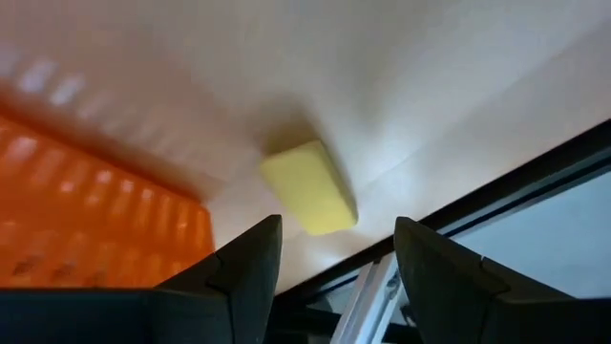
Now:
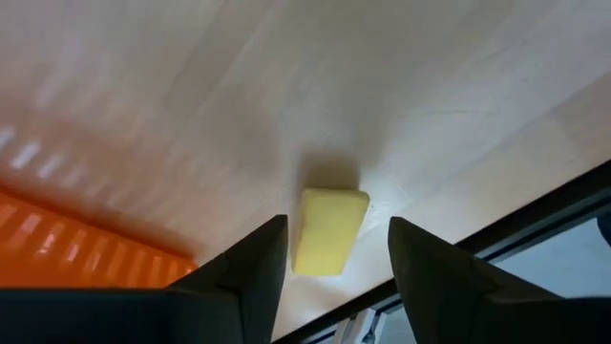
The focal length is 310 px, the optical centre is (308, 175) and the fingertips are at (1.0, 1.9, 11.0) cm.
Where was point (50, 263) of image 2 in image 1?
[54, 201]
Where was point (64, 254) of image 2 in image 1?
[66, 190]
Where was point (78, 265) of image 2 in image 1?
[83, 203]
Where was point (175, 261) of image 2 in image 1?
[184, 203]
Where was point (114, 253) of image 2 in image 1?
[118, 192]
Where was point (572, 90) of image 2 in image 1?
out of view
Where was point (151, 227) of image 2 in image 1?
[157, 161]
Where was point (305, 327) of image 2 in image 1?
[324, 273]
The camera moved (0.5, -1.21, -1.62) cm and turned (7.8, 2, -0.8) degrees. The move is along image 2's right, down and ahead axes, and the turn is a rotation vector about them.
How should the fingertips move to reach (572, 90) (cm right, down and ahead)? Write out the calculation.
Same point in image 1: out of view, so can't triangulate
Estimated depth ≈ 10.0 cm
Right of the camera = (x − centre x) × depth / focal length = (572 − 308) × 10.0 / 310 = 8.5 cm
Down from the camera = (y − centre y) × depth / focal length = (90 − 175) × 10.0 / 310 = -2.7 cm
Offset = (right, down, depth) − fingertips = (8.5, -2.7, 10.0) − (1.0, 1.9, 11.0) = (7.5, -4.6, -1.0) cm
Is that point where the fingertips would close? no
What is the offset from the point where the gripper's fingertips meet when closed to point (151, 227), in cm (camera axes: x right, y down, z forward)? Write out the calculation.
Same point in image 1: (157, 161)
Lens distortion: small
With the camera's turn undone = (157, 161) rotated by (-7.8, -2, 0.8) degrees = (143, 201)
Shift in y = 201 − 227 = -26 px
Pixels from centre = 201 − 175 = 26 px
Depth = (focal length × move down − pixels from centre × move ahead) / shift = (310 × (-1.21) − 26 × (-1.62)) / (-26) = (-375.1 − (-42.12)) / (-26) = -332.98 / (-26) = 12.8 cm
Right of the camera = (x − centre x) × depth / focal length = (151 − 308) × 12.8 / 310 = -6.5 cm
Down from the camera = (y − centre y) × depth / focal length = (227 − 175) × 12.8 / 310 = 2.1 cm
Offset = (right, down, depth) − fingertips = (-6.5, 2.1, 12.8) − (1.0, 1.9, 11.0) = (-7.5, 0.2, 1.8) cm
Is that point where the fingertips would close? no
